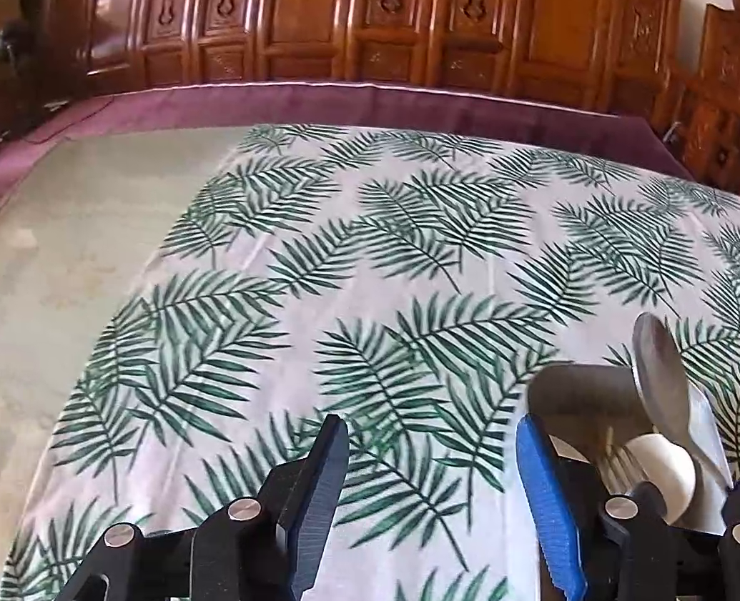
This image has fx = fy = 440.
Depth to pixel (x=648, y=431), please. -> 24.0 centimeters, roughly.
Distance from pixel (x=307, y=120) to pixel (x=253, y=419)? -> Around 76.6 centimeters.
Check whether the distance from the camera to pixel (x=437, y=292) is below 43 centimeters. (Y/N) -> Y.
